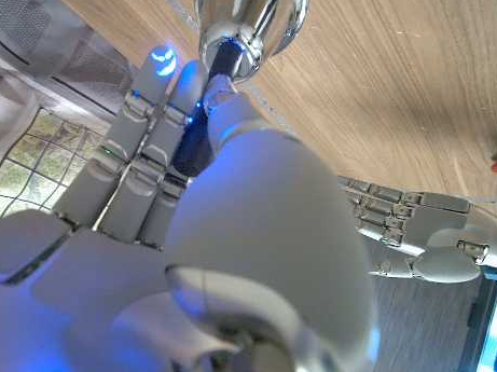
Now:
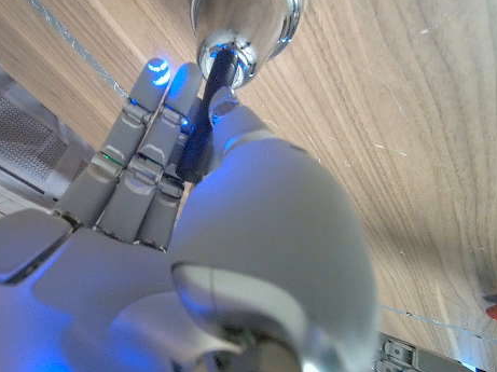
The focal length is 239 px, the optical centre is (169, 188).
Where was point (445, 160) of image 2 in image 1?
[448, 34]
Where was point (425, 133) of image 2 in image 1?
[431, 15]
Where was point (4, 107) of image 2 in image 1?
[89, 54]
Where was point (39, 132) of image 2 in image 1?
[116, 72]
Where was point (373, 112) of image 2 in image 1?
[394, 5]
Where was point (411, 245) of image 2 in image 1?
[429, 118]
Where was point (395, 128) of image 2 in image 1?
[410, 16]
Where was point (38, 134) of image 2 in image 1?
[115, 74]
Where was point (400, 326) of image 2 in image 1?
hidden
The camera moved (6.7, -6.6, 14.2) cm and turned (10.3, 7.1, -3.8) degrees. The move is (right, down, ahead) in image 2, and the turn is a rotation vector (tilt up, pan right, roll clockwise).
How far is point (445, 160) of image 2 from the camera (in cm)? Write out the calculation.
In image 1: (448, 34)
Lens distortion: small, but non-square pixels can throw off triangulation
Estimated depth ≈ 19.0 cm
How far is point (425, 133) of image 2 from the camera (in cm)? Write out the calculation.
In image 1: (431, 15)
Lens distortion: small, but non-square pixels can throw off triangulation
Estimated depth ≈ 18.1 cm
